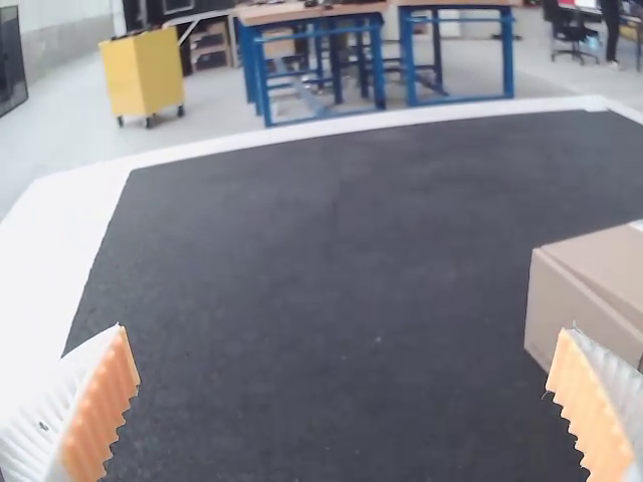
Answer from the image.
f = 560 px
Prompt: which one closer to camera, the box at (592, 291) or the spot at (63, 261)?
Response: the box at (592, 291)

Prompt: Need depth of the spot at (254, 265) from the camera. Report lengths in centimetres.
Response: 56.8 centimetres

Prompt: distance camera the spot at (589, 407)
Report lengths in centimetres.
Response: 10.3 centimetres

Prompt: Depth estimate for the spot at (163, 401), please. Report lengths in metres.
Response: 0.389 metres

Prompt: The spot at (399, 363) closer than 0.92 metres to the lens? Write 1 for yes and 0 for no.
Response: 1

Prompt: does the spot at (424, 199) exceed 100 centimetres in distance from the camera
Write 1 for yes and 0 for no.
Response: 0

